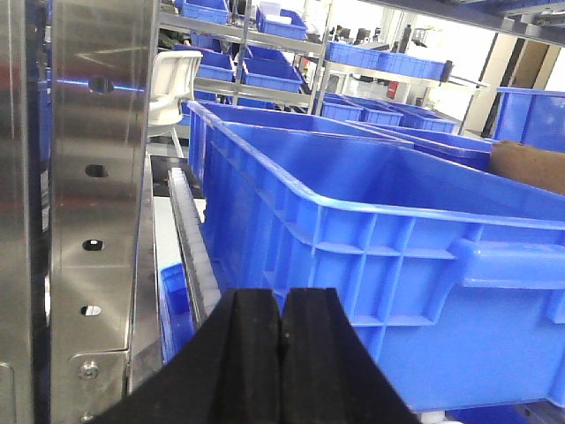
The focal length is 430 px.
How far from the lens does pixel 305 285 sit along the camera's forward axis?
283 millimetres

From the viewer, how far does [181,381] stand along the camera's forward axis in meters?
0.076

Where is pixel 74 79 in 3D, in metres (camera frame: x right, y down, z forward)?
(-0.099, -0.056, 0.218)

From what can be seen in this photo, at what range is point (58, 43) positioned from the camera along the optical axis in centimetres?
20.3

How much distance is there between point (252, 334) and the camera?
0.094 meters

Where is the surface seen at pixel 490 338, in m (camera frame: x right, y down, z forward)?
(0.172, 0.115, 0.345)

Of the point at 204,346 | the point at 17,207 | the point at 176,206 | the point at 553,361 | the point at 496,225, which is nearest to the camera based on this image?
the point at 204,346

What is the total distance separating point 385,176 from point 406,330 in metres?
0.455

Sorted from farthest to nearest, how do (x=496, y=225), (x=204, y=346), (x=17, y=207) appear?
(x=496, y=225) → (x=17, y=207) → (x=204, y=346)

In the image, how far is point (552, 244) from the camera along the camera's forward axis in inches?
12.21

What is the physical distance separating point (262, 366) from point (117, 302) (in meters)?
0.242

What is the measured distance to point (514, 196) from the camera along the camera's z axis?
19.61 inches

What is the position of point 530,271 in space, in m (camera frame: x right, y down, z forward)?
(0.175, 0.054, 0.297)

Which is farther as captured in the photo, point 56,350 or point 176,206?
point 176,206

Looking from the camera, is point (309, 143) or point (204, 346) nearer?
point (204, 346)

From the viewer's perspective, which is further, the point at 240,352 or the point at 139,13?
the point at 139,13

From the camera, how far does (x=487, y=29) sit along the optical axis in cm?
100.5

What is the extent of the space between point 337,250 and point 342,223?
0.017m

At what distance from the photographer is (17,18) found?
21.4 cm

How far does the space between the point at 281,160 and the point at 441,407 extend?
401mm

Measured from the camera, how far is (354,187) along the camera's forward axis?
75.3cm

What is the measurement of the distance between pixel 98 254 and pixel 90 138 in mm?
78

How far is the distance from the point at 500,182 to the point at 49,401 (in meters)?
0.497
